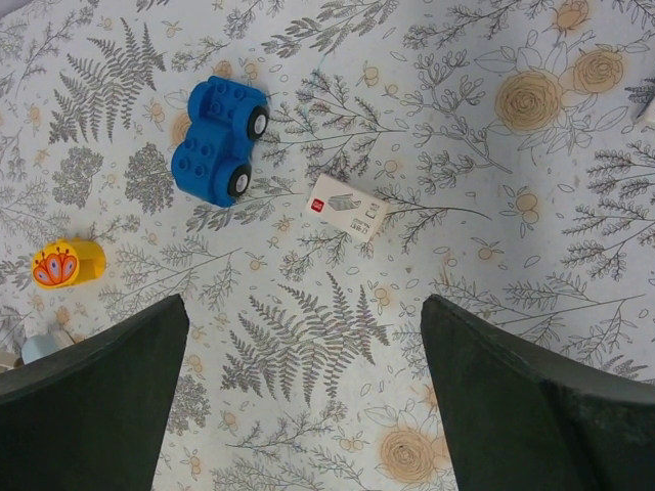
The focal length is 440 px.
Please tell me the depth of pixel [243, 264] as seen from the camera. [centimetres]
36.9
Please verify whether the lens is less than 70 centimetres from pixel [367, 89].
Yes.
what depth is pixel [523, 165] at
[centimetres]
29.7
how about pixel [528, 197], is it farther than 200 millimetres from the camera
Yes.
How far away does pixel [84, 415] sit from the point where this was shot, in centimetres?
7.9
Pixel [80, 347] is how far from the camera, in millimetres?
94
